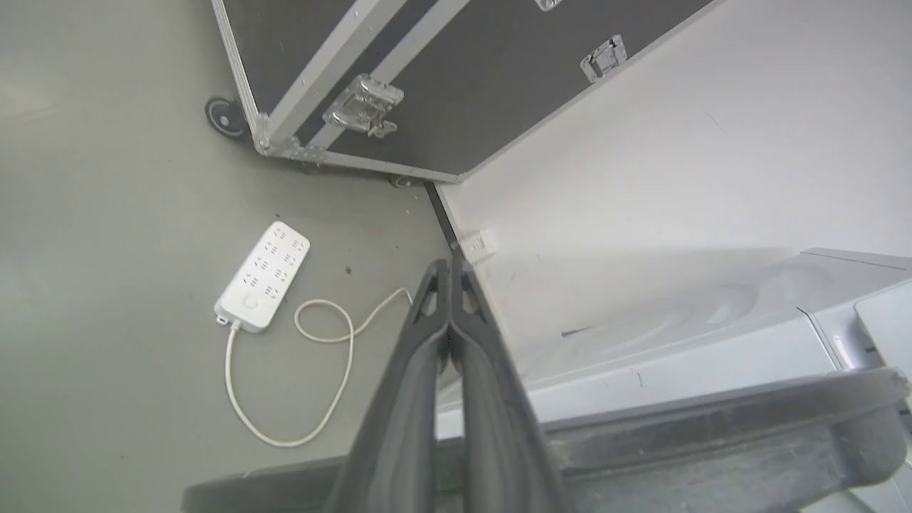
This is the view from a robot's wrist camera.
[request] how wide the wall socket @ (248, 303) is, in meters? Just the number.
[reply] 0.097
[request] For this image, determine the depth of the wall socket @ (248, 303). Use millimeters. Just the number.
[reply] 648
